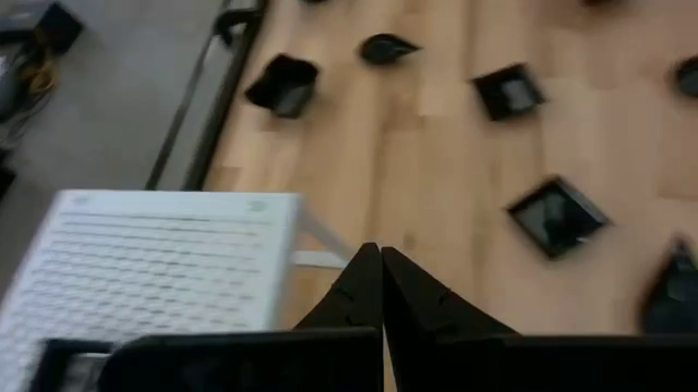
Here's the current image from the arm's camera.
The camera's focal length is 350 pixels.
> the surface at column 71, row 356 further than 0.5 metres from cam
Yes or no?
no
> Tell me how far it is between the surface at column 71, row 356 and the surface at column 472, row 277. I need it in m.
It comes to 0.308 metres.
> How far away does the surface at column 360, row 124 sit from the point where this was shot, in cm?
Maybe 43.4 centimetres.
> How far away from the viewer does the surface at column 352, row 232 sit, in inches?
Approximately 14.9 inches.
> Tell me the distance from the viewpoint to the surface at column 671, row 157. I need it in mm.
Looks like 318 millimetres.
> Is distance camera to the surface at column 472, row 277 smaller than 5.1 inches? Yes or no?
no
